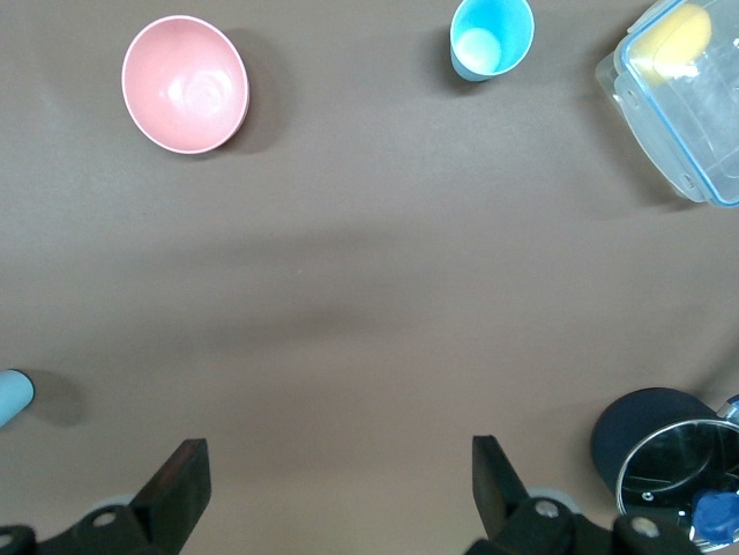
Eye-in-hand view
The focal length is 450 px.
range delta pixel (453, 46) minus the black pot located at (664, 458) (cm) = -10.3
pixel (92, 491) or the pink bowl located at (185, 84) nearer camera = pink bowl located at (185, 84)
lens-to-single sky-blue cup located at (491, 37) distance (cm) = 47.7
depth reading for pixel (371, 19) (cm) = 48.2
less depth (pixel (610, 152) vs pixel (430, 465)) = pixel (610, 152)
